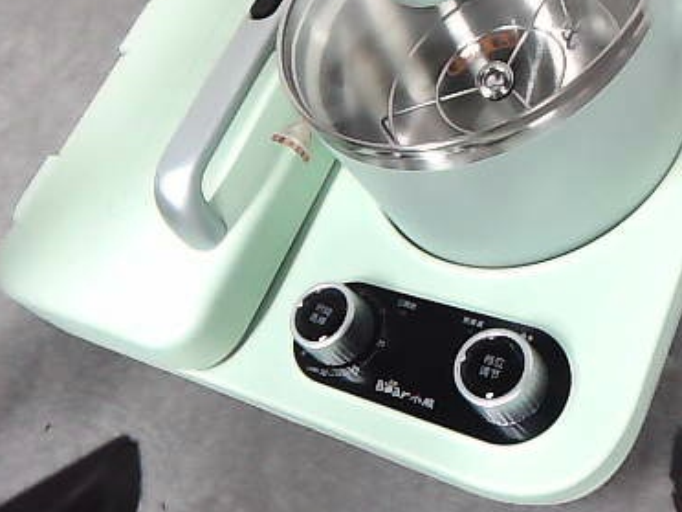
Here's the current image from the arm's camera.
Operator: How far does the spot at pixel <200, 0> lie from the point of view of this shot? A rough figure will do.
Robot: The spot at pixel <200, 0> sits about 20 inches away.
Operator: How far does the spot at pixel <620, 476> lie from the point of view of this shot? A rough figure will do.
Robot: The spot at pixel <620, 476> sits about 13 inches away.
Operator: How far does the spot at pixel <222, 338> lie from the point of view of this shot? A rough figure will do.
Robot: The spot at pixel <222, 338> sits about 15 inches away.
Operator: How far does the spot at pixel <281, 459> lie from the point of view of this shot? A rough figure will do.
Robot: The spot at pixel <281, 459> sits about 17 inches away.
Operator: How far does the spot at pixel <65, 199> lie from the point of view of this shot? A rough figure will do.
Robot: The spot at pixel <65, 199> sits about 18 inches away.
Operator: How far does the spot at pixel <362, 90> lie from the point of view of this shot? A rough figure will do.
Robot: The spot at pixel <362, 90> sits about 14 inches away.
